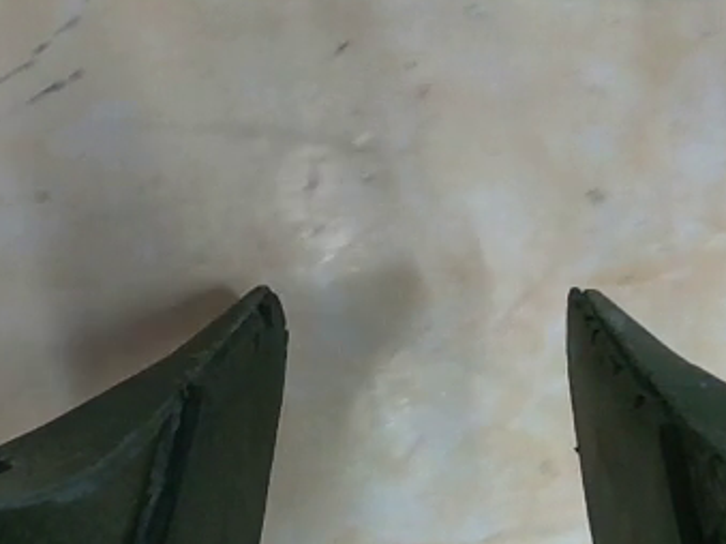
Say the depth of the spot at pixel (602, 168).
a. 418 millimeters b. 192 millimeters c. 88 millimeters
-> b.
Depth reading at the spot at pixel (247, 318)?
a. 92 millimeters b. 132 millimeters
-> b.
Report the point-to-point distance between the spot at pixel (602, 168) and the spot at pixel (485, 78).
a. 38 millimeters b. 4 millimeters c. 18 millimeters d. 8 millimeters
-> a.
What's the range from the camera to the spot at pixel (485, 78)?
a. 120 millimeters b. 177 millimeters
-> b.
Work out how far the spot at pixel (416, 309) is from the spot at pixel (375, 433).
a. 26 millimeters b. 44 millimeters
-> a.
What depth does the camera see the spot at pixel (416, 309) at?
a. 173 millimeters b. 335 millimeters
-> a.
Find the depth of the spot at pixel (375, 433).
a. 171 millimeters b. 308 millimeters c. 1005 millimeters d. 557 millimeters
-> a.
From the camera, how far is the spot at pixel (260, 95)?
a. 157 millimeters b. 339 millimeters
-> a.
